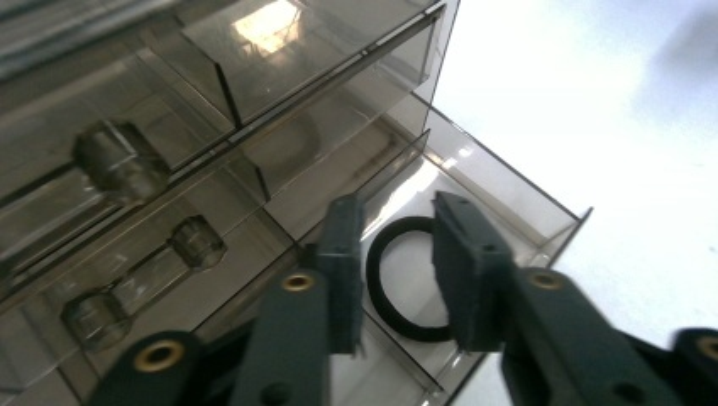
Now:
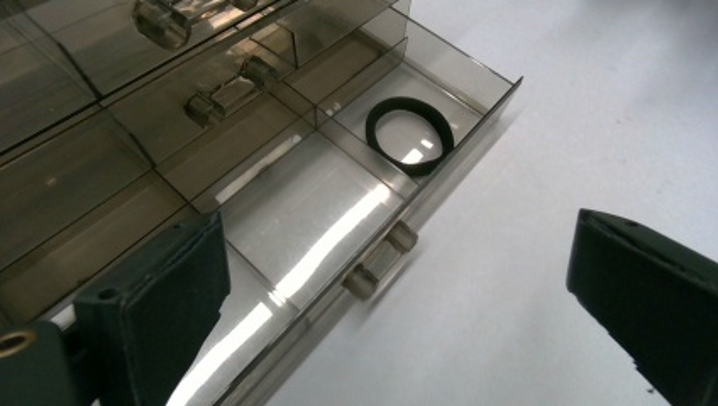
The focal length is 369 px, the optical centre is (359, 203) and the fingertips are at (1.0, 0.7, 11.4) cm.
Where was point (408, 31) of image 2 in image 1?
[430, 121]
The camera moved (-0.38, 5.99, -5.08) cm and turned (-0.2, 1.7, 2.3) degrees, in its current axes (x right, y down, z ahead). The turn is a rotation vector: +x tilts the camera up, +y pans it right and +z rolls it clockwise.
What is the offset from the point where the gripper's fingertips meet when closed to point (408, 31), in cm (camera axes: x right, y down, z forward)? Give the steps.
Same point in image 1: (430, 121)
Lens distortion: small
Without the rotation = (430, 121) rotated by (0.2, -1.7, -2.3) degrees = (415, 118)
Disparity in y = 118 - 31 = 87 px
Pixels from centre = 118 - 203 = -85 px
Depth = (focal length · move down - pixels from centre · move ahead) / disparity = (369 · 5.99 - (-85) · (-5.08)) / 87 = (2210.31 - 431.8) / 87 = 1778.51 / 87 = 20.4 cm
Right of the camera = (x - centre x) · depth / focal length = (408 - 359) · 20.4 / 369 = 2.7 cm
Down from the camera = (y - centre y) · depth / focal length = (31 - 203) · 20.4 / 369 = -9.5 cm
Offset = (right, down, depth) - fingertips = (2.7, -9.5, 20.4) - (1.0, 0.7, 11.4) = (1.7, -10.2, 9.0) cm
Between the fingers? no
